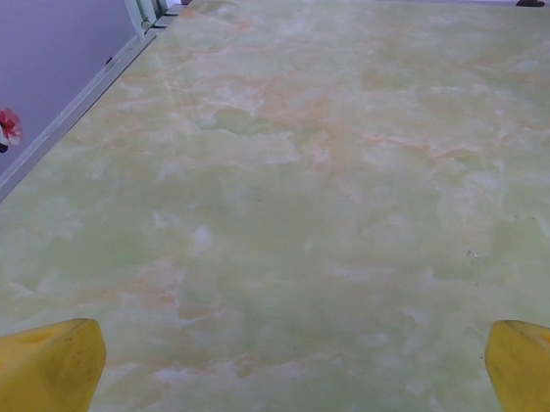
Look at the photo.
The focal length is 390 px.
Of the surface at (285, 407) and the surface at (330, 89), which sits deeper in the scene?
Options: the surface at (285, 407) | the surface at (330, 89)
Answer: the surface at (330, 89)
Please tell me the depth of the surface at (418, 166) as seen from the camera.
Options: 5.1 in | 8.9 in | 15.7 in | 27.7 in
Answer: 8.9 in
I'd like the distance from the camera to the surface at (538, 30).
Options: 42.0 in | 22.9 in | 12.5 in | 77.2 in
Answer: 12.5 in
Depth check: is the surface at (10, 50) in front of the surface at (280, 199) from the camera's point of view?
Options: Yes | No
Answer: No
